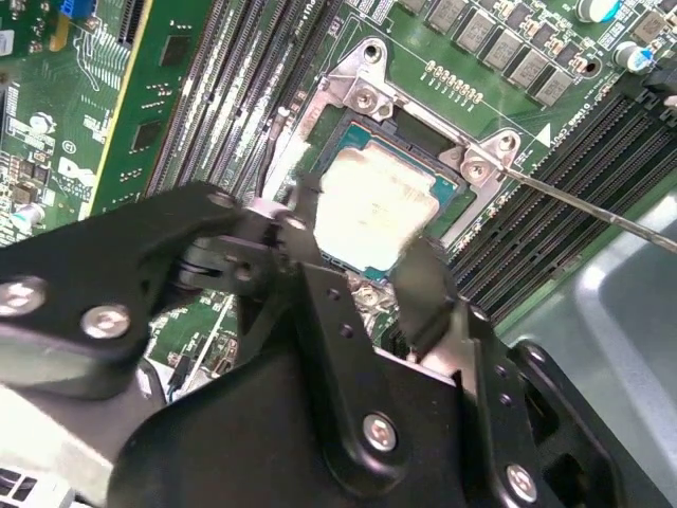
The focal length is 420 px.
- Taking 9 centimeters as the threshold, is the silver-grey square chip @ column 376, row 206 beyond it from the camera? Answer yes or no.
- Yes
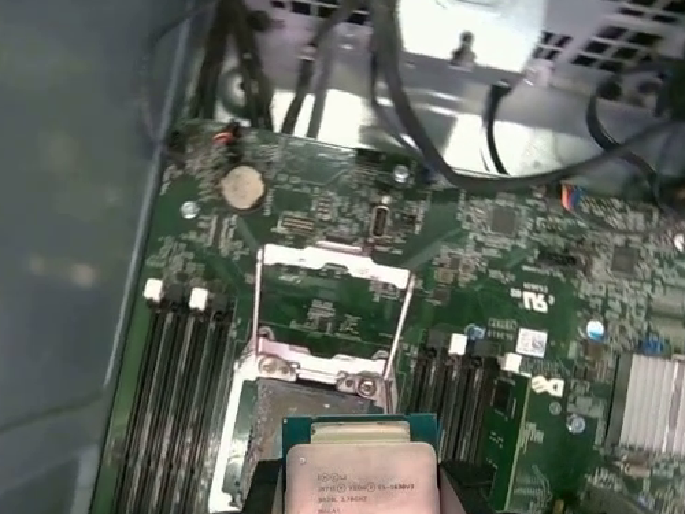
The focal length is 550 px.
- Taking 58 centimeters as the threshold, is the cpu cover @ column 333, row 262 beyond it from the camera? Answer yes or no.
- No
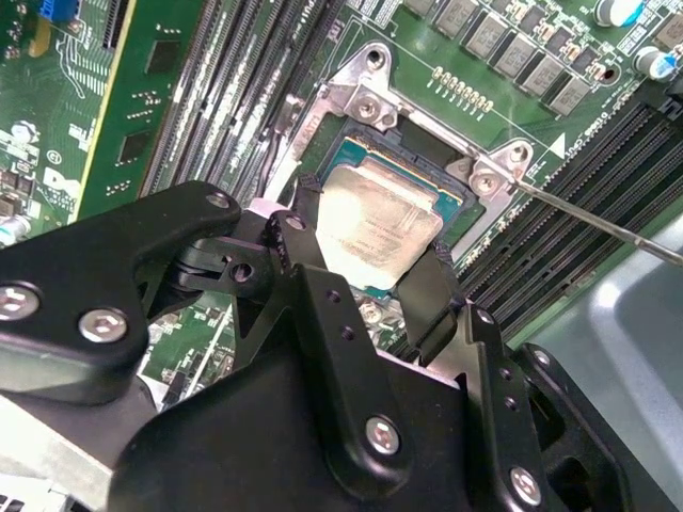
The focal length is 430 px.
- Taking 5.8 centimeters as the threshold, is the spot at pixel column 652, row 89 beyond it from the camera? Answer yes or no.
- Yes
